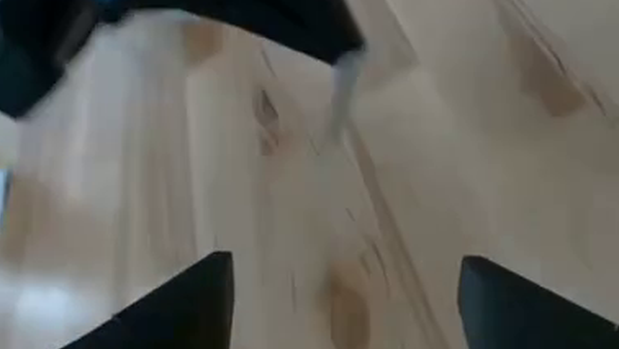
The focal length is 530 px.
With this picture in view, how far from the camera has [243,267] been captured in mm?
234

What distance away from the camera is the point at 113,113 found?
1.202 ft

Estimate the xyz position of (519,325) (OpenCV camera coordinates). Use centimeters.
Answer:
(3.3, 2.4, 8.3)

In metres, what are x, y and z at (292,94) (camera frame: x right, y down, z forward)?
(-0.009, -0.042, 0.281)

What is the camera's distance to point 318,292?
208 mm

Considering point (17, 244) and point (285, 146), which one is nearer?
point (285, 146)

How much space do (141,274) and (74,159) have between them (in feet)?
0.445

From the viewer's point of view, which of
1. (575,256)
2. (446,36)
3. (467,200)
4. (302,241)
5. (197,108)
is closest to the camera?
(575,256)

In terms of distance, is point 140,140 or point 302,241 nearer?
point 302,241

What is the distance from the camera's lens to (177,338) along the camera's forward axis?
69 millimetres

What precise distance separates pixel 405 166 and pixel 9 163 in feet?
1.088

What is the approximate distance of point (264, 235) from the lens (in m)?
0.238

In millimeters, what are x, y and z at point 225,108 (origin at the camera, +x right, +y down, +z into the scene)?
(-48, -37, 304)

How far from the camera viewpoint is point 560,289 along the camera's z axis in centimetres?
16.5

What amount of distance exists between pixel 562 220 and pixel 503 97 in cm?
6.0

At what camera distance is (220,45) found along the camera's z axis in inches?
13.54

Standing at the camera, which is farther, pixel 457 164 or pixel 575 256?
pixel 457 164

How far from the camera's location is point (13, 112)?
183 millimetres

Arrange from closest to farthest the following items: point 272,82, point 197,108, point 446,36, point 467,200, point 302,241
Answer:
point 467,200, point 302,241, point 446,36, point 272,82, point 197,108

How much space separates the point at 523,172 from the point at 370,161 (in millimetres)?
64

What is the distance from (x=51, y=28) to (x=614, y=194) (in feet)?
0.627

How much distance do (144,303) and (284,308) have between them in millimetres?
138

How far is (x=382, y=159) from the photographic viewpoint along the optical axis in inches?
8.97
